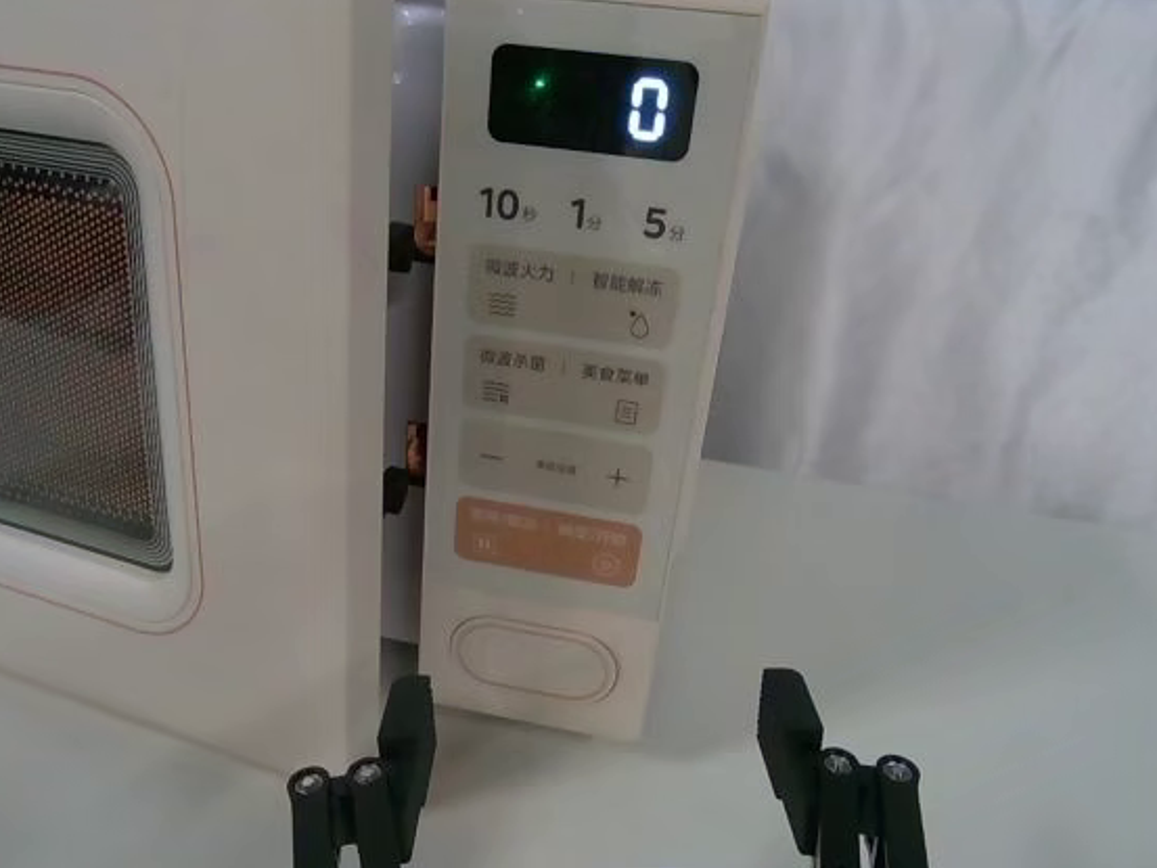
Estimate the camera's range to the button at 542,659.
~28.0 centimeters
